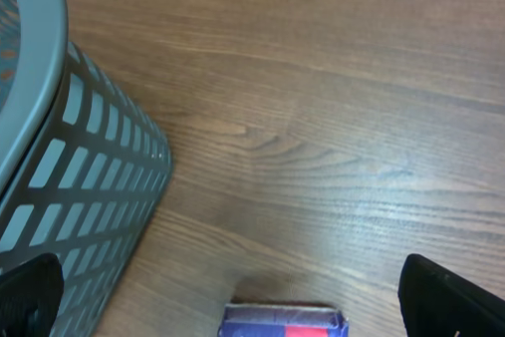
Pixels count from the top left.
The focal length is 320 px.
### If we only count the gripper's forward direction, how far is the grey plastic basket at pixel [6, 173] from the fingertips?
Around 3.5 cm forward.

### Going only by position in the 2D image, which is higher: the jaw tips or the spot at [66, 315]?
The jaw tips are higher in the 2D image.

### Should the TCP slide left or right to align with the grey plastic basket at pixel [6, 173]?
Easy: left.

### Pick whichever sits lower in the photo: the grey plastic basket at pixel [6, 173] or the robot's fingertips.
The robot's fingertips are lower in the photo.

